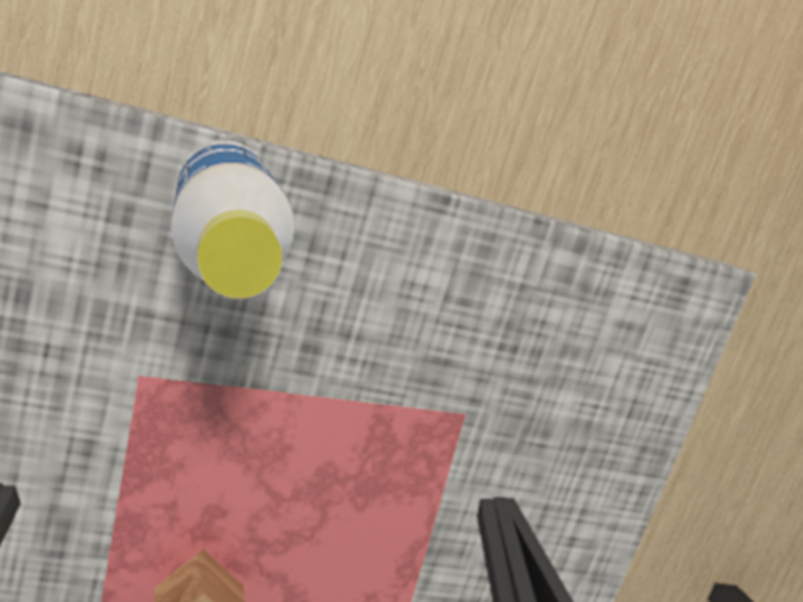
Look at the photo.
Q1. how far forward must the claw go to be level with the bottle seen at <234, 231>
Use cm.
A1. 13.3 centimetres

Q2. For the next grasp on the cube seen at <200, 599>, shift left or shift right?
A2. left

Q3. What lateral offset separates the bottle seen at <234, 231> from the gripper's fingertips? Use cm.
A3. left 2.2 centimetres

